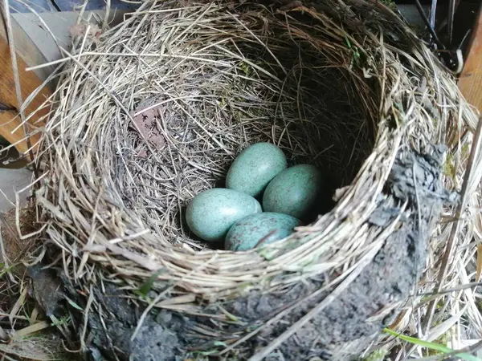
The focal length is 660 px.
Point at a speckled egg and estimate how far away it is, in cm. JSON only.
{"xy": [218, 212], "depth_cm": 24.6}
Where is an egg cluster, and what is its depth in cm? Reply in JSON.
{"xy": [245, 207], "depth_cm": 25.0}
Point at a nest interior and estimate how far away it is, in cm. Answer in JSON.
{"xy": [224, 111], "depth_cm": 27.8}
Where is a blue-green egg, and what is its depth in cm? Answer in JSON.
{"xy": [259, 230], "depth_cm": 22.6}
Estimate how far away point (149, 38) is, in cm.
25.3
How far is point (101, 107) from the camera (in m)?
0.240
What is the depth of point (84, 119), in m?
0.232
